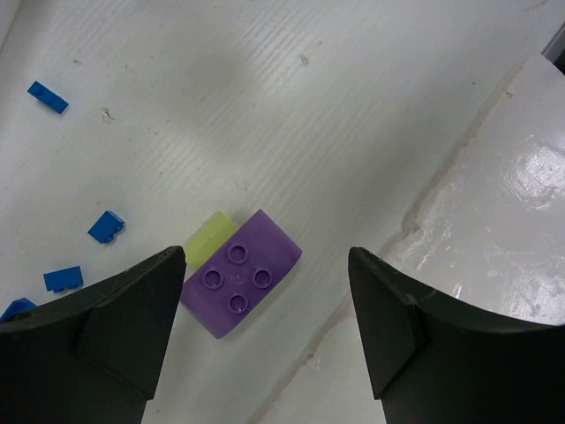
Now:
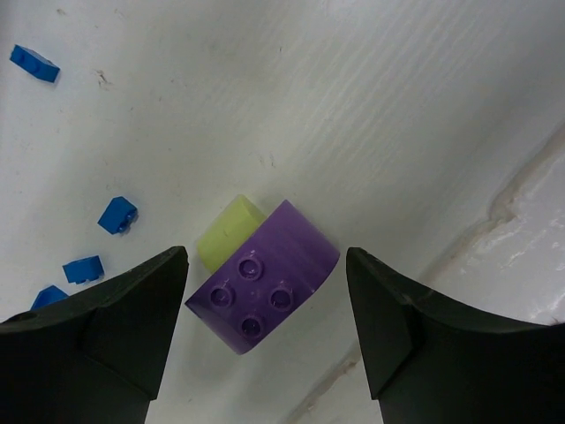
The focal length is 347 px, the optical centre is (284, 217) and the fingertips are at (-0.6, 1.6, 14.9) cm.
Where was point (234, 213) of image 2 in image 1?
[215, 223]
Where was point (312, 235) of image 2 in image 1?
[281, 234]
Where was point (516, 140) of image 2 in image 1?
[415, 175]
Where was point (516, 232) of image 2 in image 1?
[421, 240]
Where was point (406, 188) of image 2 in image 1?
[345, 208]
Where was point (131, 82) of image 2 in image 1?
[132, 119]
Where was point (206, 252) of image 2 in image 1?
[192, 252]
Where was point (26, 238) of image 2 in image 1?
[4, 249]
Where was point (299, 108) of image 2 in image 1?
[267, 147]
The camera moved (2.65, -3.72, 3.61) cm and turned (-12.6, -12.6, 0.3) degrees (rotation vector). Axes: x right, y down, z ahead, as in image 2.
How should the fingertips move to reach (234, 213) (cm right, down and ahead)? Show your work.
In image 1: (215, 223)
Lens distortion: small
Corrected for the turn = (215, 223) rotated by (12.6, 12.6, -0.3) degrees = (292, 146)
Parallax in y = 146 − 213 = -67 px
Pixels from centre = 146 − 217 = -71 px
Depth = (focal length × move down − pixels from centre × move ahead) / parallax = (347 × (-3.72) − (-71) × 3.61) / (-67) = (-1290.84 − (-256.31)) / (-67) = -1034.53 / (-67) = 15.4 cm
Right of the camera = (x − centre x) × depth / focal length = (234 − 284) × 15.4 / 347 = -2.2 cm
Down from the camera = (y − centre y) × depth / focal length = (213 − 217) × 15.4 / 347 = -0.2 cm
From the fingertips = (right, down, depth) − fingertips = (-2.2, -0.2, 15.4) − (-0.6, 1.6, 14.9) = (-1.6, -1.8, 0.5) cm
Would the fingertips close on that exact spot? no
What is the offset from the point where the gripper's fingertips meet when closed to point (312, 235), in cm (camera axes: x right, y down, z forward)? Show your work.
In image 1: (281, 234)
Lens distortion: small
Corrected for the turn = (281, 234) rotated by (12.6, 12.6, -0.3) degrees = (359, 156)
Parallax in y = 156 − 235 = -79 px
Pixels from centre = 156 − 217 = -61 px
Depth = (focal length × move down − pixels from centre × move ahead) / parallax = (347 × (-3.72) − (-61) × 3.61) / (-79) = (-1290.84 − (-220.21)) / (-79) = -1070.63 / (-79) = 13.6 cm
Right of the camera = (x − centre x) × depth / focal length = (312 − 284) × 13.6 / 347 = 1.1 cm
Down from the camera = (y − centre y) × depth / focal length = (235 − 217) × 13.6 / 347 = 0.7 cm
From the fingertips = (right, down, depth) − fingertips = (1.1, 0.7, 13.6) − (-0.6, 1.6, 14.9) = (1.7, -0.9, -1.3) cm
Would the fingertips close on that exact spot? maybe
